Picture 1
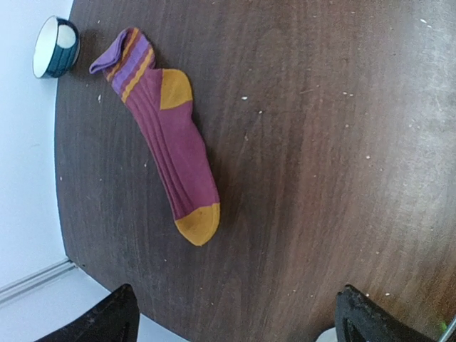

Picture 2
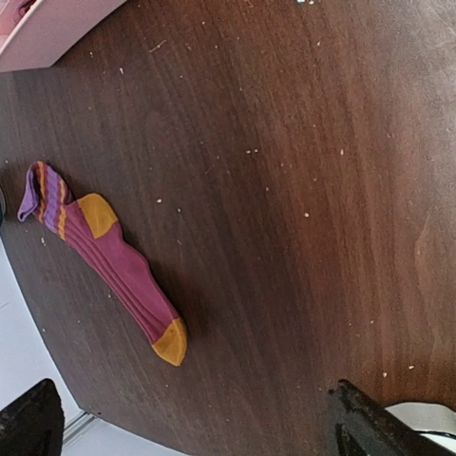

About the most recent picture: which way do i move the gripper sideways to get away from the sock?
Right.
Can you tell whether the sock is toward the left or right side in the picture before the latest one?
Left.
